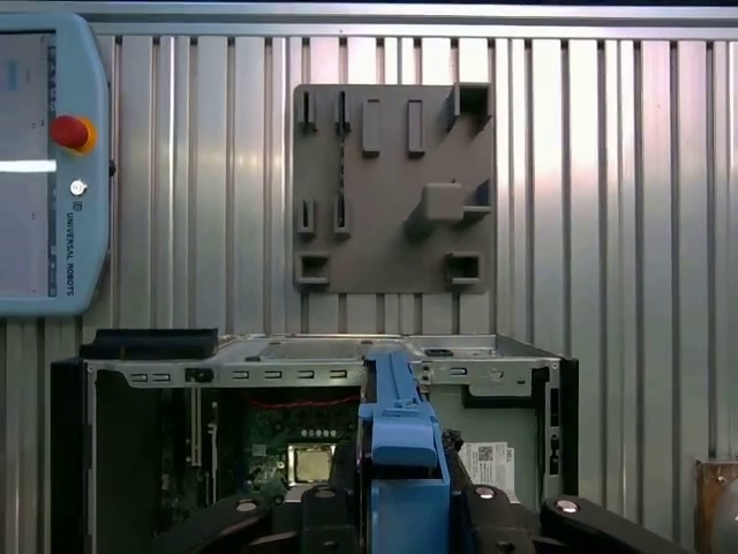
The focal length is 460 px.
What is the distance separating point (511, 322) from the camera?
0.484 meters

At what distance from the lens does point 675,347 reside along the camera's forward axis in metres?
0.485

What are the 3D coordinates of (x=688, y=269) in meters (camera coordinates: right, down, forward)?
(0.346, -0.015, 0.486)

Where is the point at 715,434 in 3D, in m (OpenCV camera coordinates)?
(0.373, 0.162, 0.484)

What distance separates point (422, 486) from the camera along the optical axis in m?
0.121

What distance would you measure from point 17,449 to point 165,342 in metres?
0.295

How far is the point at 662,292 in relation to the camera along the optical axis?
1.594 feet

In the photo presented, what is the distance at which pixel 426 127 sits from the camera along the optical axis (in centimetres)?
47.2

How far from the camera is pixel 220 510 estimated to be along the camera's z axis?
0.103m

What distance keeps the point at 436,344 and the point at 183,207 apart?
298mm

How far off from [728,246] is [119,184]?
0.652 meters

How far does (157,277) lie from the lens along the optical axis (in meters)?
0.474

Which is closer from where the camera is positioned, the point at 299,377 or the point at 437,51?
the point at 299,377

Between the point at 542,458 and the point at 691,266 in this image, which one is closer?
the point at 542,458

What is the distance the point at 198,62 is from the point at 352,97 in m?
0.166

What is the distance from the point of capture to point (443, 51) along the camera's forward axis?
48.3 cm

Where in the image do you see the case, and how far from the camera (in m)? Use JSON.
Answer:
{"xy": [149, 375], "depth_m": 0.305}

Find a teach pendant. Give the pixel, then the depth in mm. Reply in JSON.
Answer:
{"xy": [46, 162], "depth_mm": 439}
